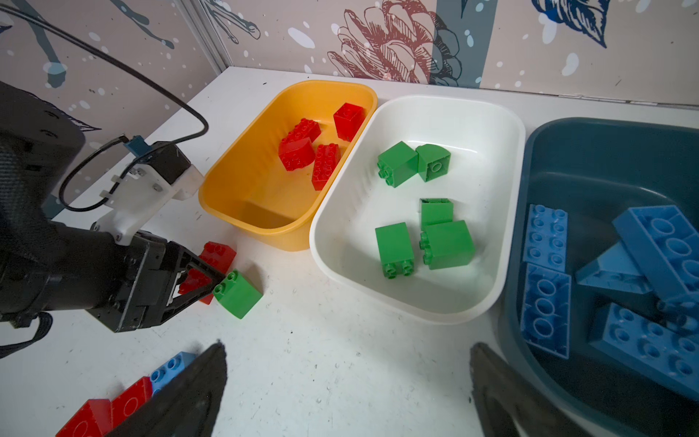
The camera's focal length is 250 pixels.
Q1. Looking at this photo, which side of the small blue brick at <544, 323> holds the green brick at <397, 254>, left or right?
1. right
2. left
A1. 2.

Q2. If a pointer moved straight across the picture from right to left, would it pass the small blue brick at <544, 323> before the green brick at <397, 254>?
1. no
2. yes
A2. 2.

